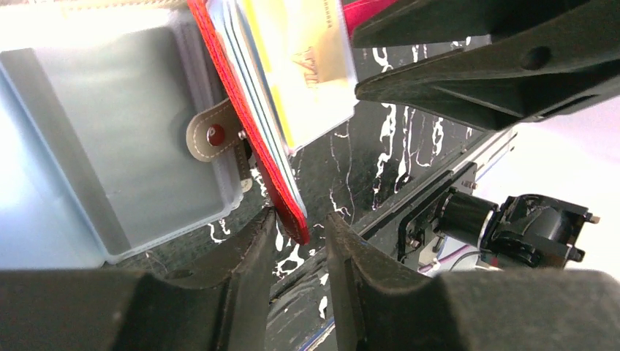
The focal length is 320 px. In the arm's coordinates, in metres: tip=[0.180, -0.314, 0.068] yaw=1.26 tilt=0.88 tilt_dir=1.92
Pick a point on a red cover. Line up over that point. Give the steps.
Red cover: at (295, 229)
Spot straight below the gripper: (236, 183)
Error right in the image ≈ -0.011 m (measured parallel to the ground, though from here the point appears right of the landing spot)
Error up in the image ≈ 0.001 m
Image right, in the arm's axes = (cos(yaw), sin(yaw)) = (cos(1.26), sin(1.26)) = (0.306, 0.952)
Image up, in the arm's axes = (-sin(yaw), cos(yaw)) = (-0.952, 0.306)
Move = error right × image right + error up × image up = -0.011 × (0.306, 0.952) + 0.001 × (-0.952, 0.306) = (-0.004, -0.010) m
New position = tip + move = (0.180, -0.314) + (-0.004, -0.010) = (0.176, -0.324) m
Distance to move = √((-0.004)² + (-0.010)²) = 0.011 m
Lined up before moving (within 0.02 m)? 0.011 < 0.02, so yes
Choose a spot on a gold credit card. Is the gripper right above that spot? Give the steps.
Gold credit card: at (297, 32)
Spot straight below the gripper: (236, 183)
Error right in the image ≈ 0.033 m
Error up in the image ≈ 0.081 m
Image right, in the arm's axes = (cos(yaw), sin(yaw)) = (cos(1.26), sin(1.26)) = (0.306, 0.952)
Image up, in the arm's axes = (-sin(yaw), cos(yaw)) = (-0.952, 0.306)
Move = error right × image right + error up × image up = 0.033 × (0.306, 0.952) + 0.081 × (-0.952, 0.306) = (-0.067, 0.056) m
New position = tip + move = (0.180, -0.314) + (-0.067, 0.056) = (0.113, -0.258) m
Distance to move = √((-0.067)² + 0.056²) = 0.087 m
Lined up (within 0.02 m)? 0.087 ≥ 0.02, so no
